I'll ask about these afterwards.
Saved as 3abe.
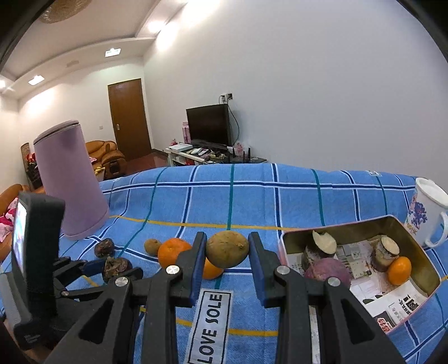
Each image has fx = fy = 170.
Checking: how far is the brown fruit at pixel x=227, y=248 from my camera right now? 0.3 ft.
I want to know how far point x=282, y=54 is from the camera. 3.2 ft.
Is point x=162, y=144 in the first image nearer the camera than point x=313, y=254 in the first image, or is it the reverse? Point x=313, y=254 in the first image.
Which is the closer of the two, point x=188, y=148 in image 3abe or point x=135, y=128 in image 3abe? Point x=188, y=148 in image 3abe.
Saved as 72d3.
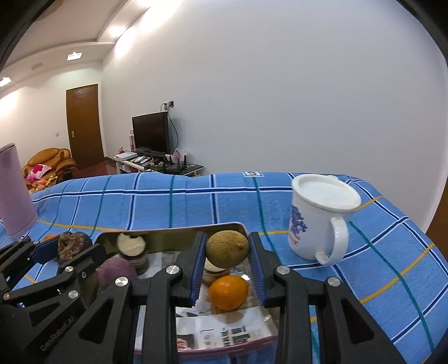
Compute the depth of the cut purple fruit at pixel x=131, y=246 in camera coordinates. 0.6 ft.
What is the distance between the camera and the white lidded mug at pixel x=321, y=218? 0.6 ft.
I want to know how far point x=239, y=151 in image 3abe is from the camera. 5.2 ft.
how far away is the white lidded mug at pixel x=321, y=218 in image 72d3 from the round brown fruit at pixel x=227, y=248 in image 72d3 0.4 ft.
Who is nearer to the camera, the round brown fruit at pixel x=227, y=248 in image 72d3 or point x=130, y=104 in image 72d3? The round brown fruit at pixel x=227, y=248 in image 72d3.
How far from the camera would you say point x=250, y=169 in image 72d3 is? 4.4 ft.
